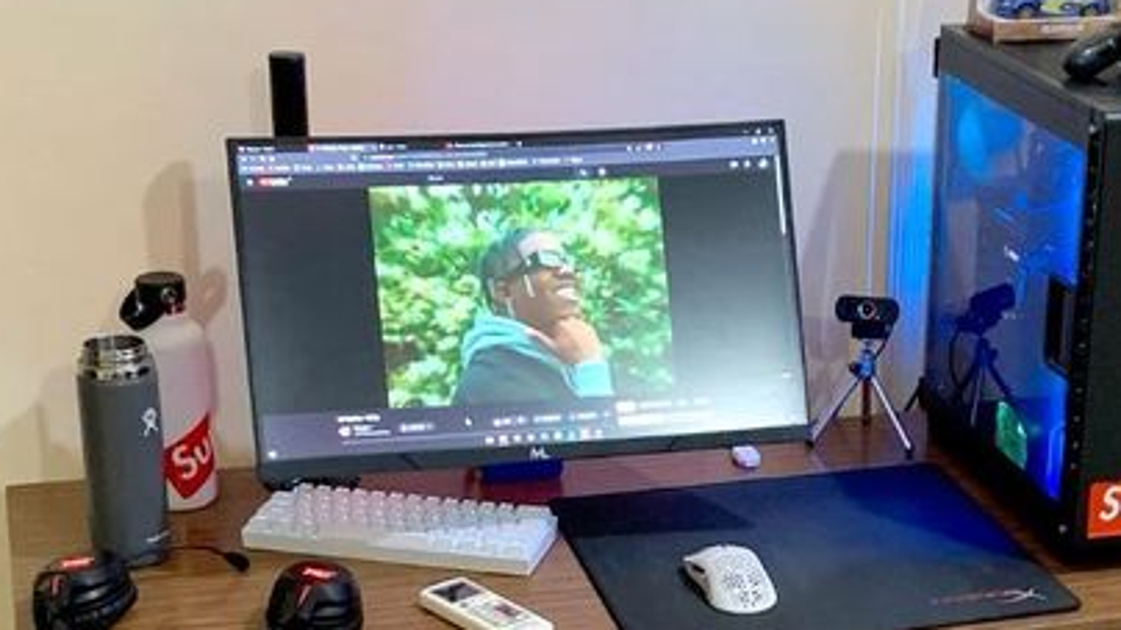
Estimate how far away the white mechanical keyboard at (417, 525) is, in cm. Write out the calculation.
Opposite edges: (252, 515), (553, 543)
True span ≈ 28.8 cm
Apparent span = √((553 - 252)² + (543 - 515)²) = 302 px
Focal length ≈ 2280 px
Distance = focal length · true span / apparent span = 2280 · 28.8 / 302 = 217.4 cm
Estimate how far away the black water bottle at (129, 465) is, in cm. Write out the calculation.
Opposite edges: (112, 332), (133, 571)
True span ≈ 21.7 cm
Apparent span = √((133 - 112)² + (571 - 332)²) = 240 px
Distance = focal length · true span / apparent span = 2280 · 21.7 / 240 = 206.2 cm
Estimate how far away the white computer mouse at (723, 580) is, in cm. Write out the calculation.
Opposite edges: (687, 580), (772, 580)
True span ≈ 7.9 cm
Apparent span = 772 - 687 = 85 px
Distance = focal length · true span / apparent span = 2280 · 7.9 / 85 = 211.9 cm
